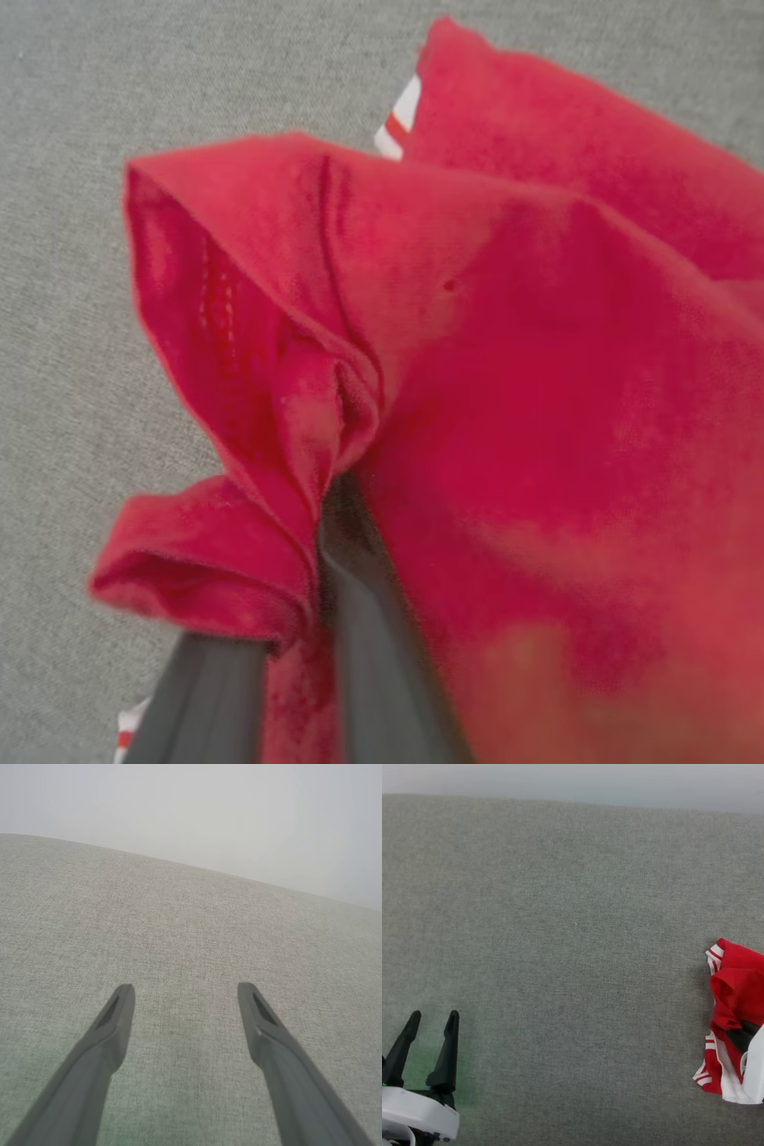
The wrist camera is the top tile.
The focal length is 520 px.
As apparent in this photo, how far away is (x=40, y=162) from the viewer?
15.9 centimetres

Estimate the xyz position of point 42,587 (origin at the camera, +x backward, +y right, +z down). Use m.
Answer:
(-0.124, -0.088, 0.055)

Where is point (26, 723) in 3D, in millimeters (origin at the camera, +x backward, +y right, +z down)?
(-120, -91, 89)

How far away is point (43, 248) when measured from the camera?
5.85 inches

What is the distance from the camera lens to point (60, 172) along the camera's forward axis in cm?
15.6

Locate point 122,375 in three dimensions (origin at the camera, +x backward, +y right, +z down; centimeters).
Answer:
(-13.2, -6.9, -0.2)

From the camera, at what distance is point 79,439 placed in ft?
0.427

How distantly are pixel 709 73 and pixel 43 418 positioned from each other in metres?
0.186

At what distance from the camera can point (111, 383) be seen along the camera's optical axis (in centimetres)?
13.2

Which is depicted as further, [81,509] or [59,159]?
[59,159]

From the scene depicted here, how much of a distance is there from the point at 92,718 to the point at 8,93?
0.214 meters

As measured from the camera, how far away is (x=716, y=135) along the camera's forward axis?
12.1 centimetres

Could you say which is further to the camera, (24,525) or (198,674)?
(24,525)

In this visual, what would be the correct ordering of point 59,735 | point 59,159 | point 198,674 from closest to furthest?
point 198,674, point 59,735, point 59,159

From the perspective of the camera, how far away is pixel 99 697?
11.6 centimetres

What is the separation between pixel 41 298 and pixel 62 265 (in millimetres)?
12

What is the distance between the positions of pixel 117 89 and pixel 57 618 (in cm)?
16.5

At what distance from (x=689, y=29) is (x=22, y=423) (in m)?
0.199

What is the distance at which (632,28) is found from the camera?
0.133 meters

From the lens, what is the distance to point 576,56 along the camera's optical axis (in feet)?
0.434

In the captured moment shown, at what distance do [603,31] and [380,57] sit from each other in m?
0.055

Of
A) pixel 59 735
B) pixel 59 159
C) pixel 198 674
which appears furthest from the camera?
pixel 59 159
